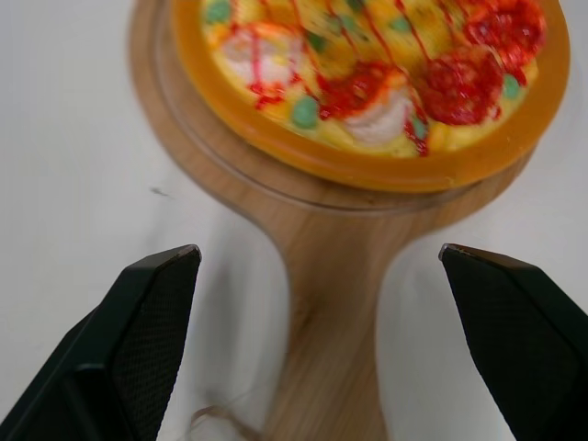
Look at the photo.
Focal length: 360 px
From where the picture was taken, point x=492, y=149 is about 0.134 m away.
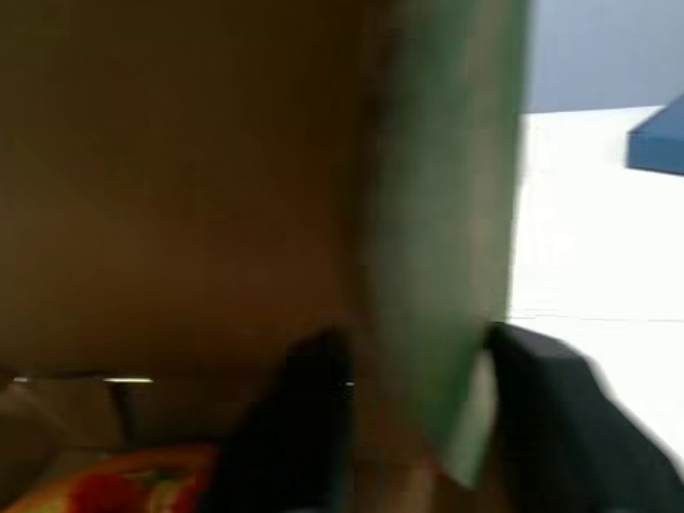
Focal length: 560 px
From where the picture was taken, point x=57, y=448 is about 0.242 m away.
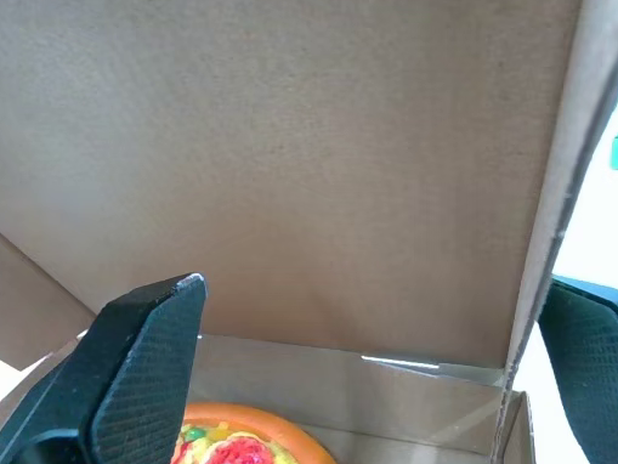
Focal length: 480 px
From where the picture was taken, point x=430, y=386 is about 0.176 m away.
